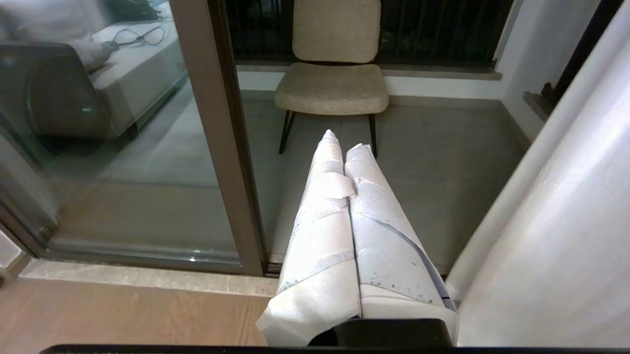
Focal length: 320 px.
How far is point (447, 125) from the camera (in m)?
2.163
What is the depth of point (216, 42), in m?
0.694
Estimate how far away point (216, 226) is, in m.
1.180
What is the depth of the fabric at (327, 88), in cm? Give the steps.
Physical span ~ 61.3 cm
Opposite edges: (278, 87), (387, 90)
Span in the image = sqrt((387 - 278)**2 + (90 - 87)**2) = 109 px
Depth = focal length * physical span / span in the image = 320 * 61.3 / 109 = 180.0 cm
